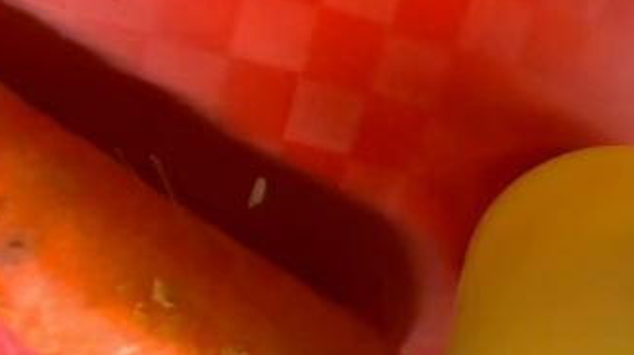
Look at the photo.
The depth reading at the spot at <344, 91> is 11.5 centimetres.
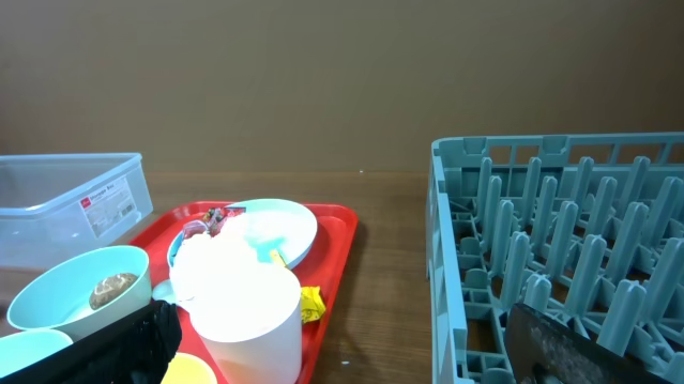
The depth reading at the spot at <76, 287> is 37.3 centimetres.
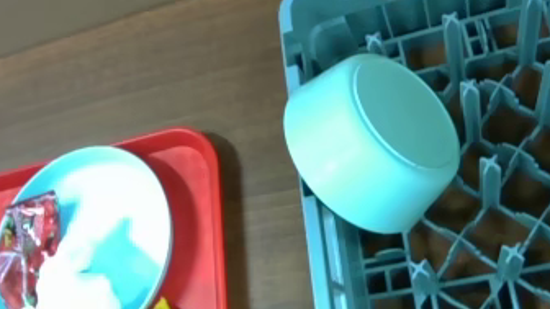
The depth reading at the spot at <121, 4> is 57.5 centimetres.
